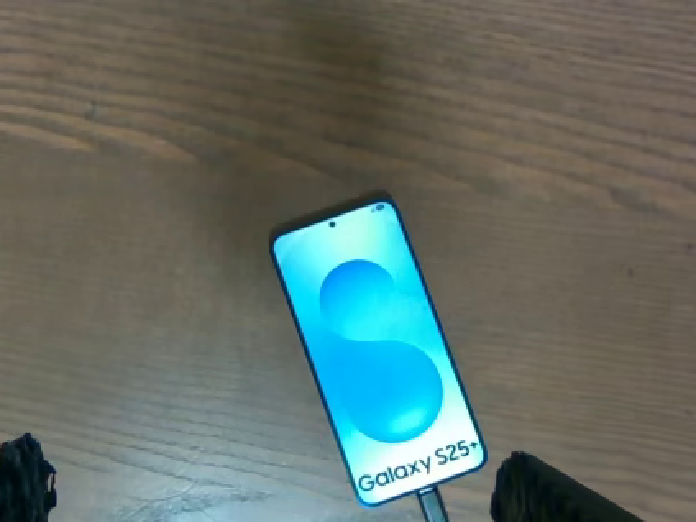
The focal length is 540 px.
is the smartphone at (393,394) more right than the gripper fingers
Yes.
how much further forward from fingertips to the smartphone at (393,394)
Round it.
About 16 cm.
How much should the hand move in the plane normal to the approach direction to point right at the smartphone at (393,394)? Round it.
Right 7 cm / down 10 cm.
